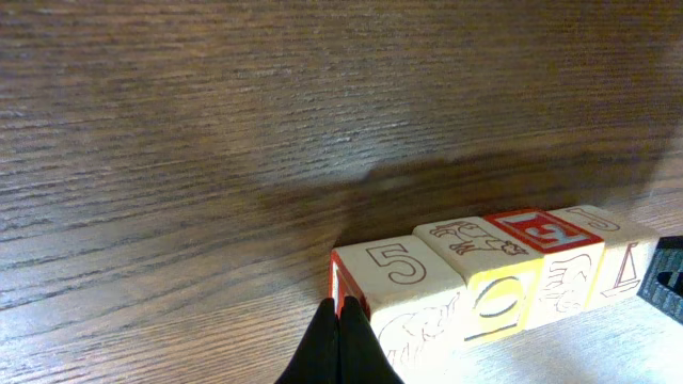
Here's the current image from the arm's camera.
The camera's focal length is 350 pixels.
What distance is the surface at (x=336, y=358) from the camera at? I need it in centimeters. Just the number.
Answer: 7
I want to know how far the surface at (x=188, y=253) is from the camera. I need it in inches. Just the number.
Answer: 4
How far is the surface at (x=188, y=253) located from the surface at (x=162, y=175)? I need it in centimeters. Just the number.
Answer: 2
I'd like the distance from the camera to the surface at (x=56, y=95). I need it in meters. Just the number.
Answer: 0.07
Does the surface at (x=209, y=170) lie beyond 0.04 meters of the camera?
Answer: yes
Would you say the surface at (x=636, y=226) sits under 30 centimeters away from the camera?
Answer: yes
